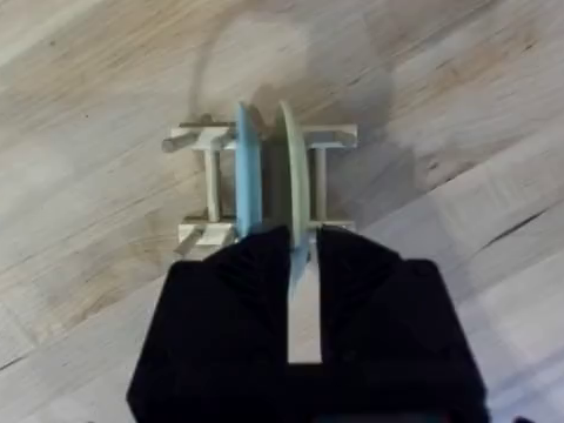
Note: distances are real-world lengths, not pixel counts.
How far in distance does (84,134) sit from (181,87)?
0.255 feet

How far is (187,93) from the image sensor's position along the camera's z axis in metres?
0.302

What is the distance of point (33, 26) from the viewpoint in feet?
0.969

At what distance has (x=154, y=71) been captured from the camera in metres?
0.300

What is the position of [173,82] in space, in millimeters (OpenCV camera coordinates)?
(-75, -90, 301)

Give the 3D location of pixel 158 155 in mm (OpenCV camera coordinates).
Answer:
(-89, -40, 312)

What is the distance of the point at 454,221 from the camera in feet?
1.042

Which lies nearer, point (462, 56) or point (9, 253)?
point (462, 56)

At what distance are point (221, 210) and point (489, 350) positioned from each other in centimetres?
23.9

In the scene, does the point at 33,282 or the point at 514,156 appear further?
the point at 33,282

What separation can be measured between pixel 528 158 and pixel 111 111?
0.989 ft

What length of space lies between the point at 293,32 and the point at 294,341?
229 mm

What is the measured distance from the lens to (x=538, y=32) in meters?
0.288

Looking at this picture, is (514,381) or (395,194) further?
(514,381)

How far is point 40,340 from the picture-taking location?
34.5 centimetres

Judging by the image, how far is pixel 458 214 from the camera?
0.316m

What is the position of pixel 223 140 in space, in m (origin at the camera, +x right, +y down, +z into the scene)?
(-0.039, -0.048, 0.293)

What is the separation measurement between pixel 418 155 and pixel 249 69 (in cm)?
13.5

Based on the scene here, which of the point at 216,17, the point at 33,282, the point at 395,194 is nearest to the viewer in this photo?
the point at 216,17

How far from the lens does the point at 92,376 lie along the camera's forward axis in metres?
0.351

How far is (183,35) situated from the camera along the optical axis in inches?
11.58

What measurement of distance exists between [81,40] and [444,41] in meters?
0.249

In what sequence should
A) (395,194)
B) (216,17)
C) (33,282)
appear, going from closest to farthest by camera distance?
(216,17), (395,194), (33,282)
